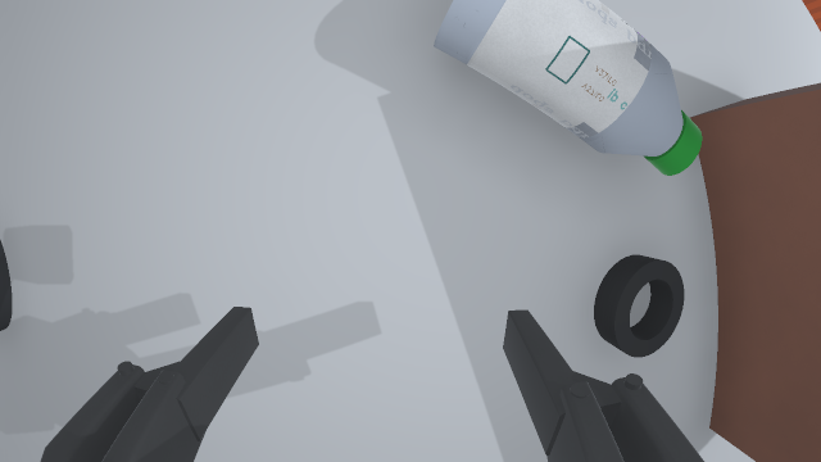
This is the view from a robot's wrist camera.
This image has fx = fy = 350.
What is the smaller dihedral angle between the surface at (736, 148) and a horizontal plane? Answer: Approximately 90 degrees
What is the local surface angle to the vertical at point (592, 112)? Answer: Approximately 26 degrees
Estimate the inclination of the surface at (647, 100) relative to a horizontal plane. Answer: Approximately 25 degrees
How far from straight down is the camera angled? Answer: Approximately 7 degrees
